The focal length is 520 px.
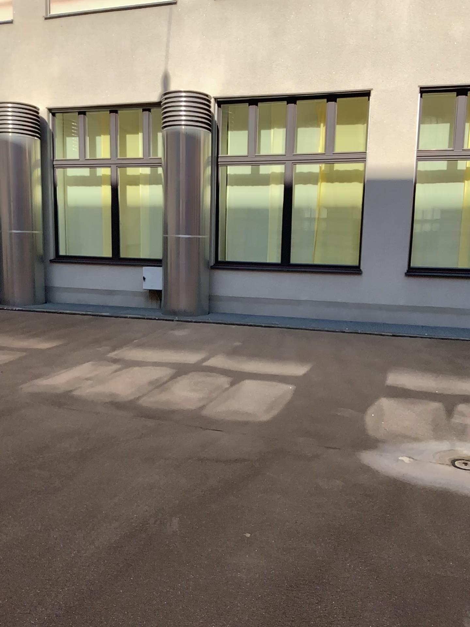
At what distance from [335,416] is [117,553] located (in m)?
2.38

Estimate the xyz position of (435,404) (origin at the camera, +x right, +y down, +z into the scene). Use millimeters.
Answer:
(1736, 803, 4559)

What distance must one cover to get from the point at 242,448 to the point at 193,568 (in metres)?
1.39

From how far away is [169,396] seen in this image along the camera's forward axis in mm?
4680

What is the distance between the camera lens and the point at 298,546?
2498 millimetres

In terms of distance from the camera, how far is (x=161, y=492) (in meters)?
2.98

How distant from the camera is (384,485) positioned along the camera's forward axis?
3.21 meters

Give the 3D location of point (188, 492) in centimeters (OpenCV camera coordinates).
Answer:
(-27, 103, 299)

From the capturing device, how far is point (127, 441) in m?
3.69

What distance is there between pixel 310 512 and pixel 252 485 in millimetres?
427

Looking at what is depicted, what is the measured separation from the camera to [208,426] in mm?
4043

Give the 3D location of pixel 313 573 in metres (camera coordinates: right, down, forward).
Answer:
(0.34, 1.15, 2.30)

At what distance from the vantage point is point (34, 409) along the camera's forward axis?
14.0 feet

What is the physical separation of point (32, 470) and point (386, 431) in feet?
8.39

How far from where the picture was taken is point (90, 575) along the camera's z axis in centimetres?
223

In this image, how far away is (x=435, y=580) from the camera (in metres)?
2.28
